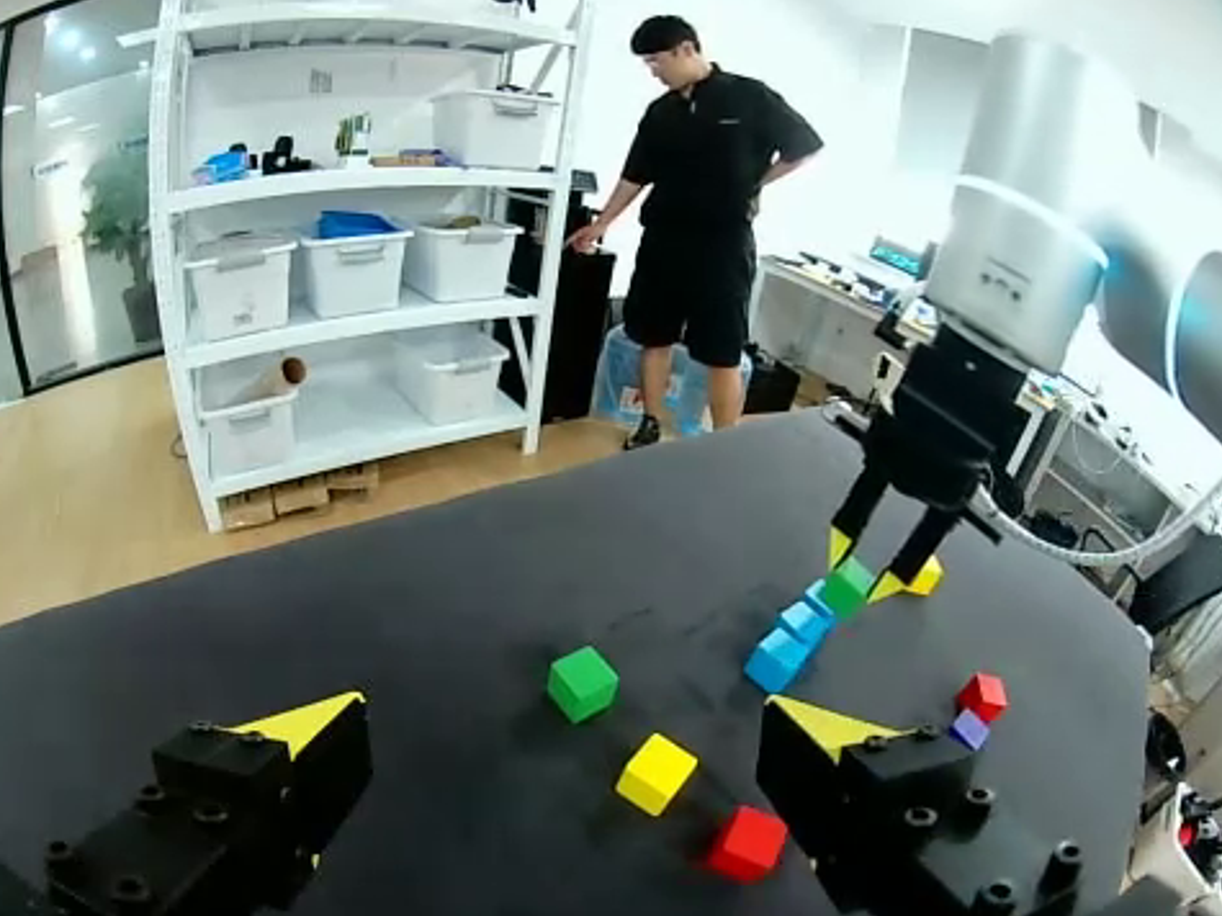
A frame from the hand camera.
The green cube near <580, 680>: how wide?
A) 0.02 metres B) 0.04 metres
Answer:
B
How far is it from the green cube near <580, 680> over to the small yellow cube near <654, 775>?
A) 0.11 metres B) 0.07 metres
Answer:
B
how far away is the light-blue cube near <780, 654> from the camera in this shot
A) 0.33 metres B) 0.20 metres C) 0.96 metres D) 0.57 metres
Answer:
A
